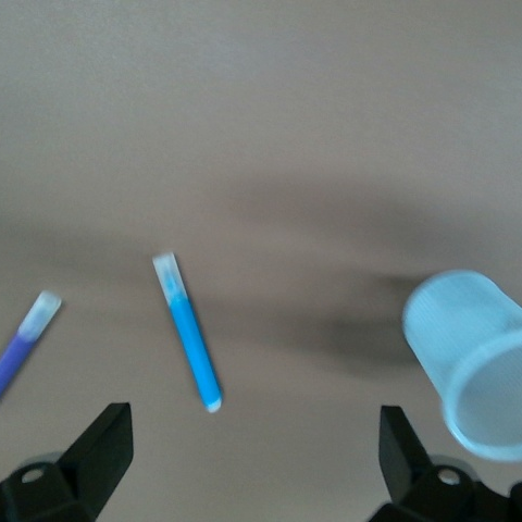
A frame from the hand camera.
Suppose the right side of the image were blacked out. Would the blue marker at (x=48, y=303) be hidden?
No.
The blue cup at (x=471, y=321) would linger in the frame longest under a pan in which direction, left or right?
Right.
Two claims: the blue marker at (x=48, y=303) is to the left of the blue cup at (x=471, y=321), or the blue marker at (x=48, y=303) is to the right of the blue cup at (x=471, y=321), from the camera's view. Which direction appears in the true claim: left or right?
Left.
